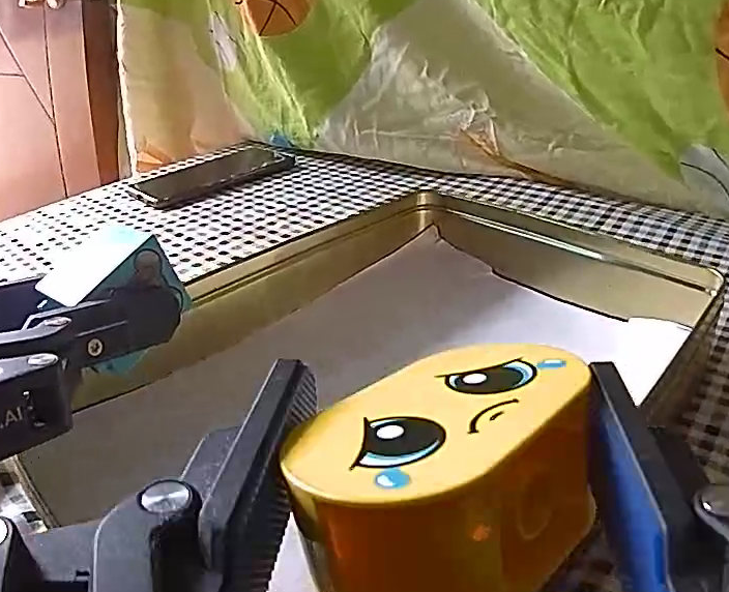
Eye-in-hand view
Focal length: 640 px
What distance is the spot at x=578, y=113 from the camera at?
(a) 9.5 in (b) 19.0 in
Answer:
(b)
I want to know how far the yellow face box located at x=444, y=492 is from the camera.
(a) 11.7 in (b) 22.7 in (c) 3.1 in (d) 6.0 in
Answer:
(c)
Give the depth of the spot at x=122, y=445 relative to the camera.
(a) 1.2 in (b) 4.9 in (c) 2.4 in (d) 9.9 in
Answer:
(d)
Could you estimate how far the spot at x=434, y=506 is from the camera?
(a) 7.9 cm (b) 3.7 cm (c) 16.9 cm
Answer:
(a)
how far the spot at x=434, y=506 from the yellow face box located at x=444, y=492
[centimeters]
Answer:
0.2 cm
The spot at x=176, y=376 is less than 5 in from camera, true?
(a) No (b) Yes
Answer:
(a)
